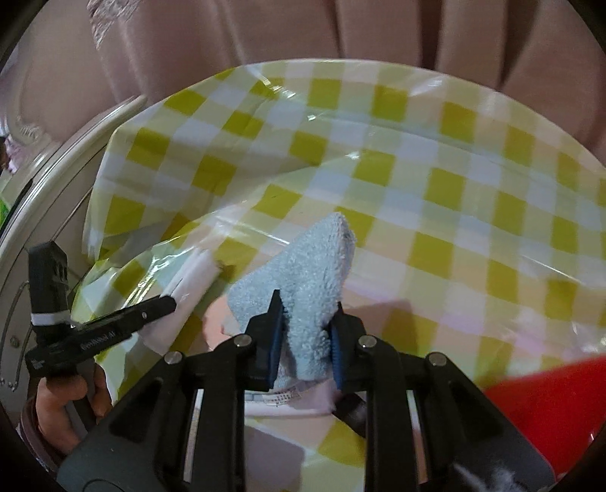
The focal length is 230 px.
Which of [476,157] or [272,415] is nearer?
[272,415]

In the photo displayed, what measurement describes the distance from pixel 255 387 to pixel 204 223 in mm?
305

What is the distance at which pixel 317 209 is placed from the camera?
12.58 inches

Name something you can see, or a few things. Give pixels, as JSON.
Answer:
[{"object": "blue fluffy cloth", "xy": [306, 272]}]

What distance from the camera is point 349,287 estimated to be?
0.24m

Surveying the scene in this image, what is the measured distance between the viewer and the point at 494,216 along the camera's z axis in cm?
25.5

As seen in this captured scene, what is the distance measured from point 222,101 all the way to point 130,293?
0.34 meters

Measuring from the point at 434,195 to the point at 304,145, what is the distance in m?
0.21

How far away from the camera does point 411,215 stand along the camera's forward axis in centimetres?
29.2

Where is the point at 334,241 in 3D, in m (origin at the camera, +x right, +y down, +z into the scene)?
(0.014, 0.002, 0.115)

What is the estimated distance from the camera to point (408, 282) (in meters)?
0.24

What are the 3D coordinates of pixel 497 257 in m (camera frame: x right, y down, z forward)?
(0.254, 0.027, 0.233)

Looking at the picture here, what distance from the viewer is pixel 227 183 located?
13.26 inches

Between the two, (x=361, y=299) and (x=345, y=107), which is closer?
(x=361, y=299)

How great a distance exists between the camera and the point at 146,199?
0.28 m

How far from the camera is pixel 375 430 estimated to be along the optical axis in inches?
1.62

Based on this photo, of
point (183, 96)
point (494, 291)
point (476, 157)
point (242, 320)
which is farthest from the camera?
point (183, 96)

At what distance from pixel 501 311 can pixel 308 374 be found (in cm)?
24.4
